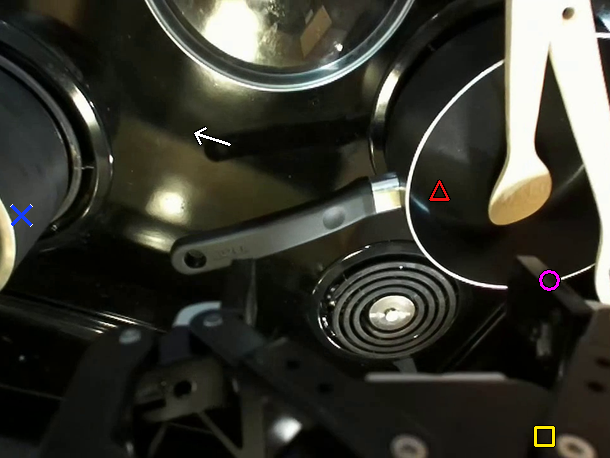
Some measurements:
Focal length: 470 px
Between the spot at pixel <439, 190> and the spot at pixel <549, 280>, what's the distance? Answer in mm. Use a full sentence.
Taking depth into account, the spot at pixel <439, 190> and the spot at pixel <549, 280> are 308 millimeters apart.
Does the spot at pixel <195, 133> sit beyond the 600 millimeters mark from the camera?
nope
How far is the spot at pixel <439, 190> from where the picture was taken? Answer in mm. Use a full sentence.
The spot at pixel <439, 190> lies at roughly 439 millimeters from the camera.
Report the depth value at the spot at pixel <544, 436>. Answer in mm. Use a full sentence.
Seen from the camera, the spot at pixel <544, 436> lies at a depth of 73 millimeters.
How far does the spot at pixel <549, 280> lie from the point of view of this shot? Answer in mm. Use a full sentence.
The image puts the spot at pixel <549, 280> at a depth of 141 millimeters.
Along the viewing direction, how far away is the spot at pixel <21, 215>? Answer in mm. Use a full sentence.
The spot at pixel <21, 215> sits 319 millimeters from the camera.
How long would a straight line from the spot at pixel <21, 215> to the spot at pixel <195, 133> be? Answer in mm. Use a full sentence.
The actual distance between the spot at pixel <21, 215> and the spot at pixel <195, 133> is close to 156 millimeters.
